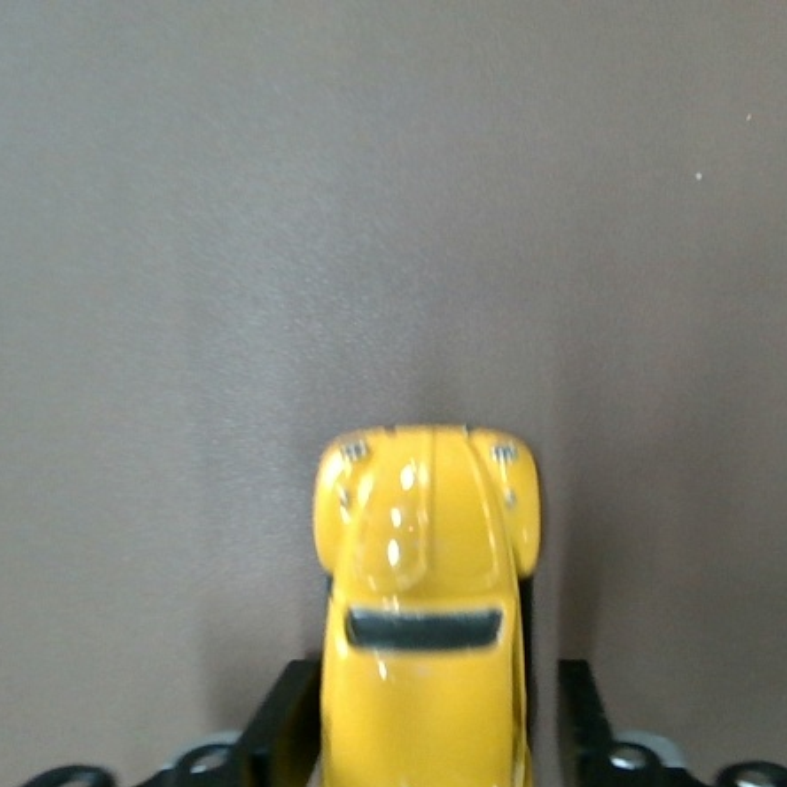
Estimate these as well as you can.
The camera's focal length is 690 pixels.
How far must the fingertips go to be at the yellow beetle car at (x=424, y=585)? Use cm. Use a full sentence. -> The gap from the gripper tips to the yellow beetle car at (x=424, y=585) is around 5 centimeters.
